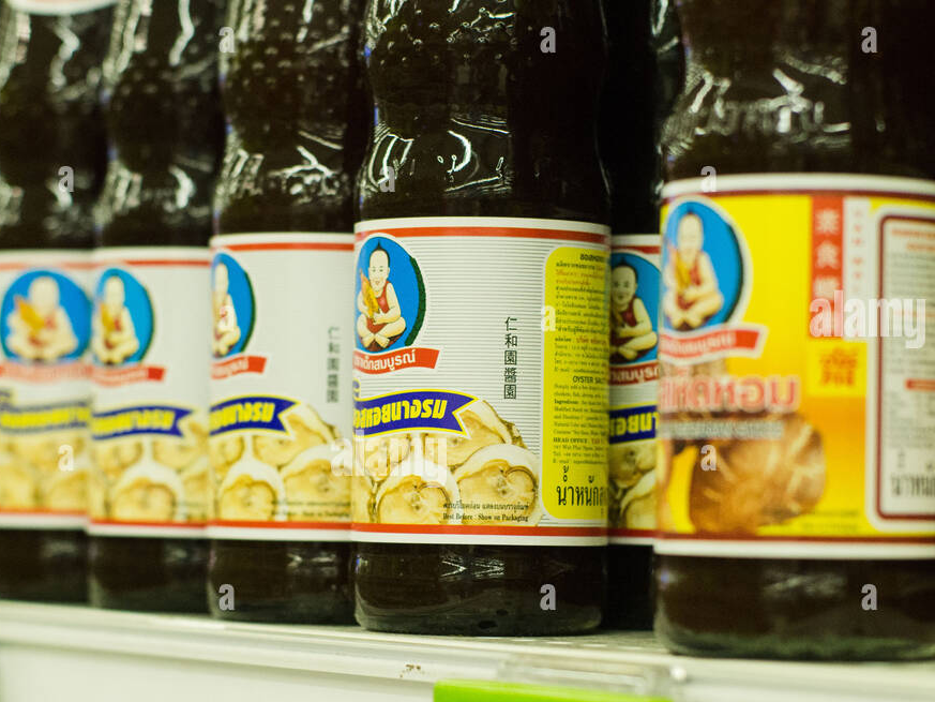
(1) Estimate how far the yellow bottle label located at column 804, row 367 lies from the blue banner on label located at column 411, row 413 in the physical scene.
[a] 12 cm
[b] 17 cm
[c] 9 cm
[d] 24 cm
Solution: a
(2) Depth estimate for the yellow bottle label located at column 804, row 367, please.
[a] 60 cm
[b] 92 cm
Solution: a
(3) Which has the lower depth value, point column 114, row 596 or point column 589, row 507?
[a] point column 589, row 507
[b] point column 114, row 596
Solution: a
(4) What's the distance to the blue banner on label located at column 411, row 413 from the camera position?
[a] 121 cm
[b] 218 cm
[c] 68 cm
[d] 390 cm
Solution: c
